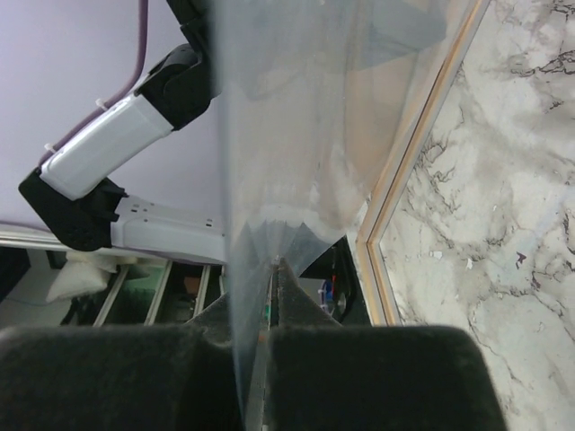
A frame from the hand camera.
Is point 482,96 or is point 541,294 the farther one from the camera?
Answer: point 482,96
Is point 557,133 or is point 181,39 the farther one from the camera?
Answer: point 181,39
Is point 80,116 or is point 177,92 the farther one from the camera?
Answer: point 80,116
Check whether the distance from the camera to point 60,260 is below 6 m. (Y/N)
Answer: Y
